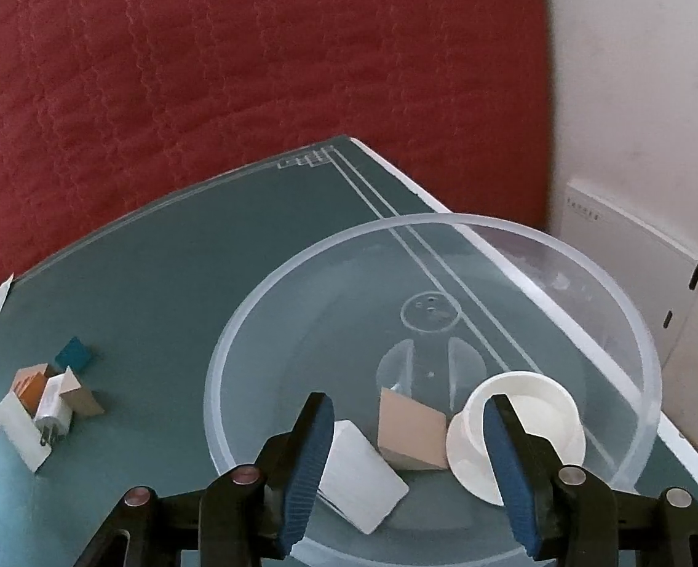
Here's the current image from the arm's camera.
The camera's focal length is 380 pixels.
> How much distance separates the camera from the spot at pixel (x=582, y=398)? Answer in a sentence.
The camera sees the spot at pixel (x=582, y=398) at a depth of 0.160 m.
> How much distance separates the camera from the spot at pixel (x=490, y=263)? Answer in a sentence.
The camera sees the spot at pixel (x=490, y=263) at a depth of 0.245 m.
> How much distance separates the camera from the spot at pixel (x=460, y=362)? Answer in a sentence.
The camera sees the spot at pixel (x=460, y=362) at a depth of 0.196 m.
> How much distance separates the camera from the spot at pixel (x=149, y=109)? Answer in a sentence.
The camera sees the spot at pixel (x=149, y=109) at a depth of 0.502 m.
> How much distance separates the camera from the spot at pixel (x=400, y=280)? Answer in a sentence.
The camera sees the spot at pixel (x=400, y=280) at a depth of 0.255 m.
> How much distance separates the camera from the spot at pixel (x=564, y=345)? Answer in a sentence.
The camera sees the spot at pixel (x=564, y=345) at a depth of 0.190 m.
